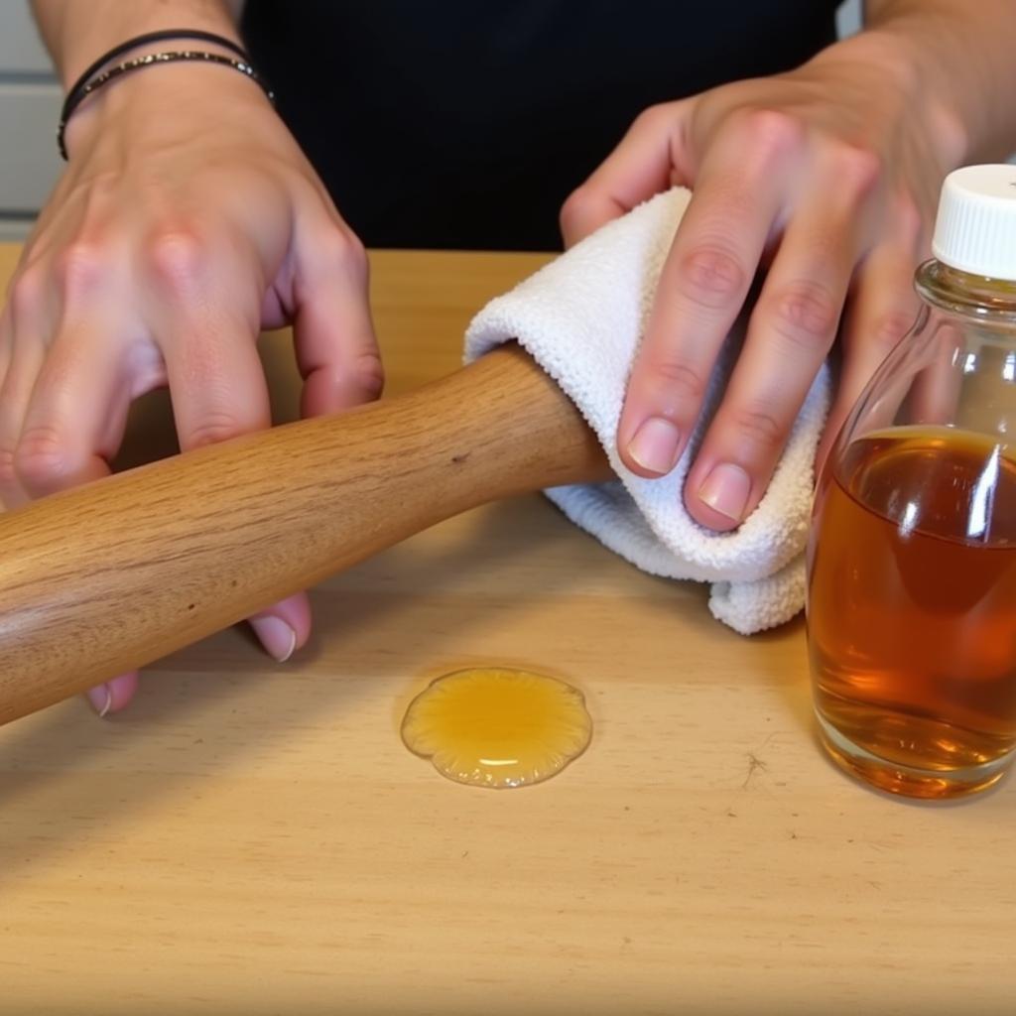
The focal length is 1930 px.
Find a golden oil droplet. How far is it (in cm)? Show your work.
Pixel: (498, 726)
Endpoints: (403, 726), (591, 726)
Span in the image = 591 − 403 = 188 px
True span ≈ 4.6 cm
Distance = focal length × true span / span in the image = 1930 × 4.6 / 188 = 47.2 cm
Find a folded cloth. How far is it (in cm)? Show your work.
Pixel: (596, 374)
Endpoints: (560, 258), (776, 624)
Span in the image = √((776 − 560)² + (624 − 258)²) = 425 px
True span ≈ 11.1 cm
Distance = focal length × true span / span in the image = 1930 × 11.1 / 425 = 50.4 cm
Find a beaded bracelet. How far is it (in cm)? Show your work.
Pixel: (149, 61)
Endpoints: (67, 93), (240, 47)
Span in the image = √((240 − 67)² + (93 − 47)²) = 179 px
True span ≈ 5.4 cm
Distance = focal length × true span / span in the image = 1930 × 5.4 / 179 = 58.2 cm
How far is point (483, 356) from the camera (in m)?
0.522
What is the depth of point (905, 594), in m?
0.435
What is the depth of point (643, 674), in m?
0.490
